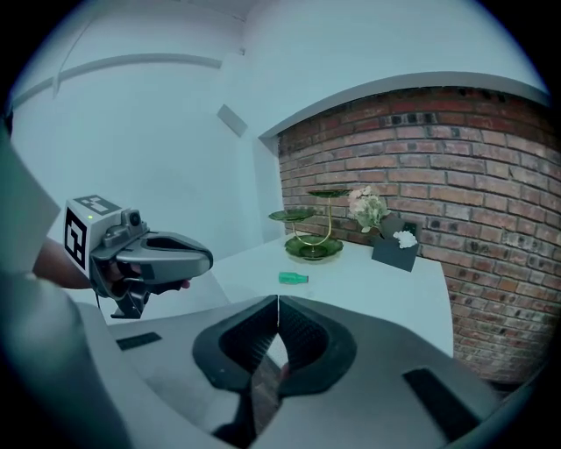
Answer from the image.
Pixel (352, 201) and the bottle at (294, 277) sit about 37.9 cm from each other.
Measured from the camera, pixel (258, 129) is 73.1 cm away.
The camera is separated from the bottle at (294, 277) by 38.6 cm.
